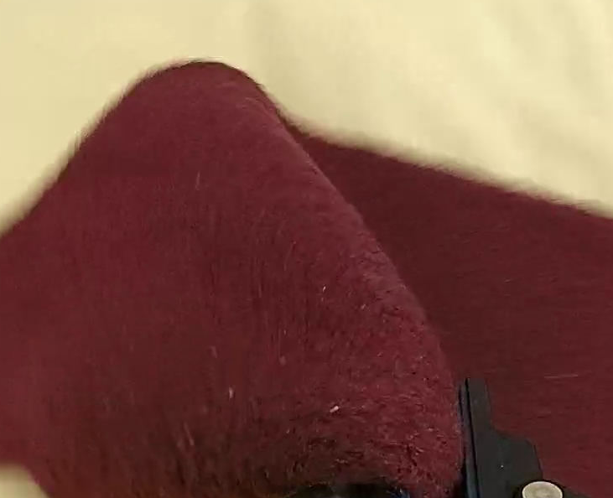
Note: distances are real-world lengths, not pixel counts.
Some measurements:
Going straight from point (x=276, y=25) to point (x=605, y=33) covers 193mm.
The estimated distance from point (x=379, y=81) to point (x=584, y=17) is 141mm.
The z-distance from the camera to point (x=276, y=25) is 263mm.
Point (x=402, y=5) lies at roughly 259mm from the camera.
